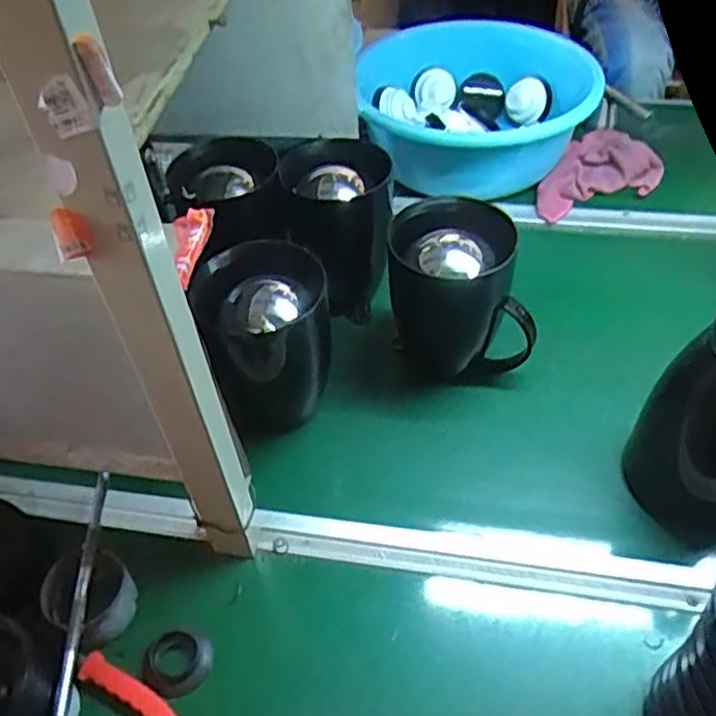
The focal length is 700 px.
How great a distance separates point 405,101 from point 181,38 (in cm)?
43.9

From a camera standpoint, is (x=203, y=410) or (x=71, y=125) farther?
(x=203, y=410)

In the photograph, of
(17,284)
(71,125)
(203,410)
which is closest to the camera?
(71,125)

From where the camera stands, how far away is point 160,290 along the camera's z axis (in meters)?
0.45

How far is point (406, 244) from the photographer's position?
669 mm

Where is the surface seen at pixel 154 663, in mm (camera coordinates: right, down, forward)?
(-177, 265, 609)

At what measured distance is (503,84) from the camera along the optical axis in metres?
0.90

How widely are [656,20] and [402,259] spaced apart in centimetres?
54.5

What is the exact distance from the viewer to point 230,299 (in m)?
0.65

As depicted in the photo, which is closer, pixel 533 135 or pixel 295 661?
pixel 295 661

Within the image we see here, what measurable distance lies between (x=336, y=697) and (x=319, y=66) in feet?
2.12

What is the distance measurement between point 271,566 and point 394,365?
255mm

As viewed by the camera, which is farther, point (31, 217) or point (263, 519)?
point (263, 519)

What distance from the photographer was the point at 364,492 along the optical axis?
0.71 meters

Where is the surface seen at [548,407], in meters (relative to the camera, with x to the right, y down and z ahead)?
(0.201, 0.052, 0.743)

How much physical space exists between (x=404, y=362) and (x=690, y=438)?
0.31 meters

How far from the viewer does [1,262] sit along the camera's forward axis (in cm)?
45.6

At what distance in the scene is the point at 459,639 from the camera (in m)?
0.62

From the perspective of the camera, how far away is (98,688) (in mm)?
599

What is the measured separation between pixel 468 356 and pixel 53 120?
1.664 ft

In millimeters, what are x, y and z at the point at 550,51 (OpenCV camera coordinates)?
(239, -381, 873)

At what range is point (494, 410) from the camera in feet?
2.46

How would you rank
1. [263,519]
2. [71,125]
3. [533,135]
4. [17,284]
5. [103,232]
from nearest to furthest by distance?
[71,125]
[103,232]
[17,284]
[263,519]
[533,135]
